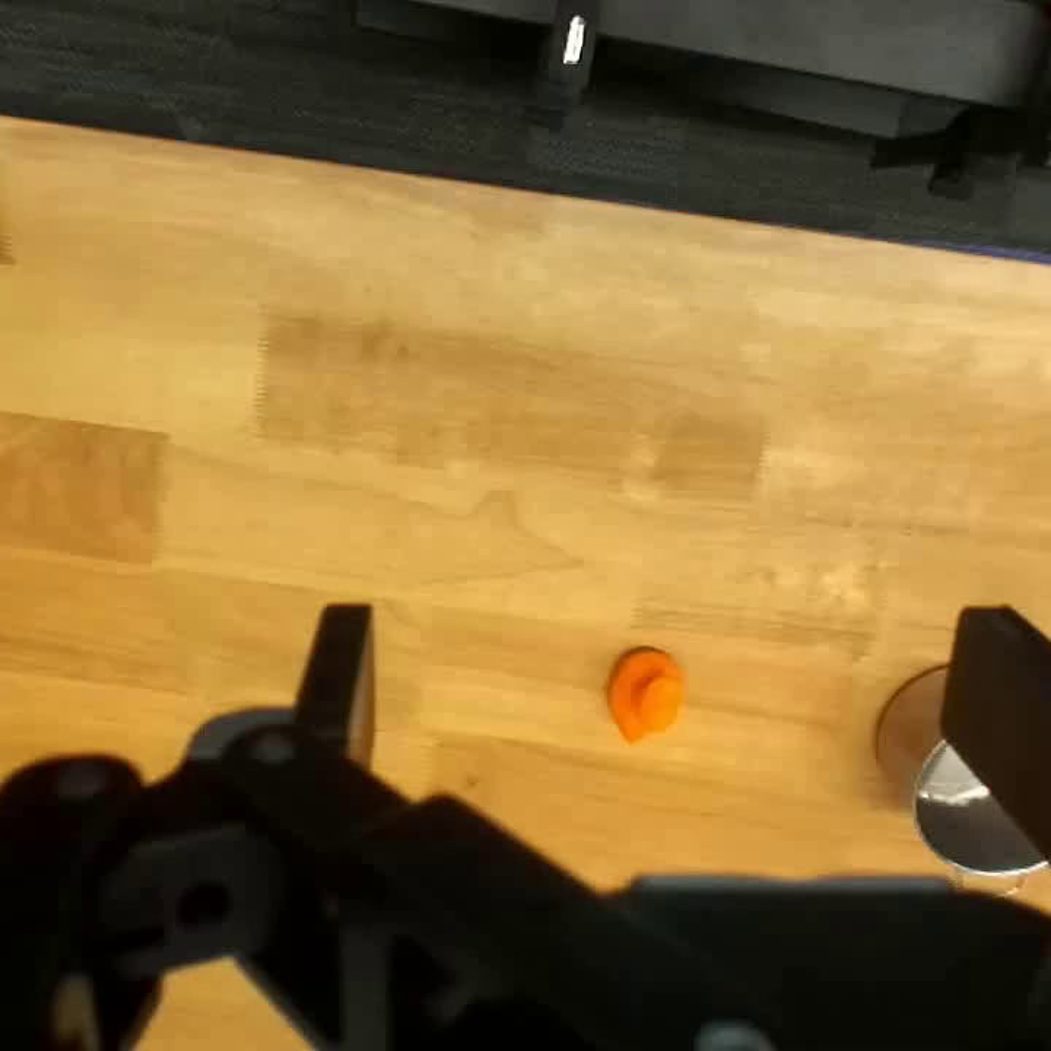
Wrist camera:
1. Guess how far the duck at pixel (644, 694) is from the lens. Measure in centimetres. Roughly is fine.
It's roughly 59 centimetres from the lens.
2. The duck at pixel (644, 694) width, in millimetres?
About 44 millimetres, judging by the image.
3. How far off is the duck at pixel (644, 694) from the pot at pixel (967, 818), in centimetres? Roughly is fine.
It comes to 20 centimetres.
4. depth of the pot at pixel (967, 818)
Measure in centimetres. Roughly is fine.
I'd say 60 centimetres.
